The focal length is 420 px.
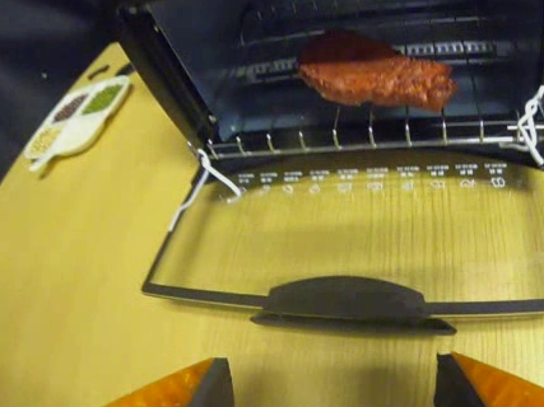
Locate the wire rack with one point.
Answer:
(379,131)

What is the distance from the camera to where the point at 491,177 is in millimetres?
259

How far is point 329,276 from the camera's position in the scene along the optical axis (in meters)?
0.26

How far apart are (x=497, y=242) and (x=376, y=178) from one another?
10.4cm

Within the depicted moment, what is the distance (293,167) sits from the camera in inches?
13.26

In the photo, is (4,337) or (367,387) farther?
(4,337)

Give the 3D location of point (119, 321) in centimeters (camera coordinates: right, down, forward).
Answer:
(-12.9, 11.0, 31.8)

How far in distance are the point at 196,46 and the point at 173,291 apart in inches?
8.25

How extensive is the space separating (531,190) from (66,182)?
49.8 cm

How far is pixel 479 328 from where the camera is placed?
0.21 meters

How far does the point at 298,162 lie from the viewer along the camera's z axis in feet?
1.11

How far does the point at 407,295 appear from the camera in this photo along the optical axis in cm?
22.8

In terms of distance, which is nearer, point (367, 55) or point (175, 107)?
point (367, 55)

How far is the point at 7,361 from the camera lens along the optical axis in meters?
0.35

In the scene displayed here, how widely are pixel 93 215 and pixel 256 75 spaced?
234 millimetres

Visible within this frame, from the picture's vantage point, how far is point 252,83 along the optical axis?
0.37m

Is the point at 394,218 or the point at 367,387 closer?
the point at 367,387

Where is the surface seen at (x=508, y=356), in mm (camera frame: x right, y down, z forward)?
(128, 100, 190)
